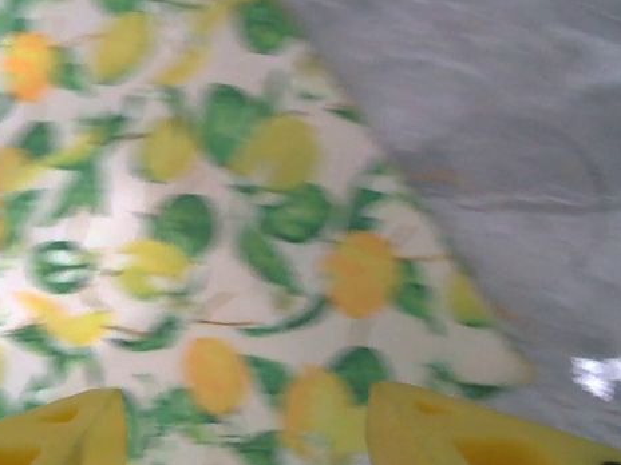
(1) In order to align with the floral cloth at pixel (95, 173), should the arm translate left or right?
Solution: Hmm, left.
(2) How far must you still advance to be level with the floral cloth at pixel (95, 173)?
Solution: The floral cloth at pixel (95, 173): 9.1 centimetres.
